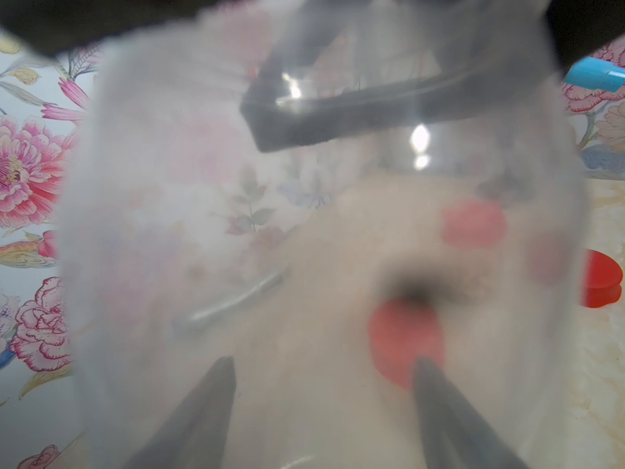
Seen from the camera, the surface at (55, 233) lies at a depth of thirty-six centimetres.
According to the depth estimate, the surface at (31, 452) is forty centimetres from the camera.
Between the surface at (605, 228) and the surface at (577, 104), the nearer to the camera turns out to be the surface at (605, 228).
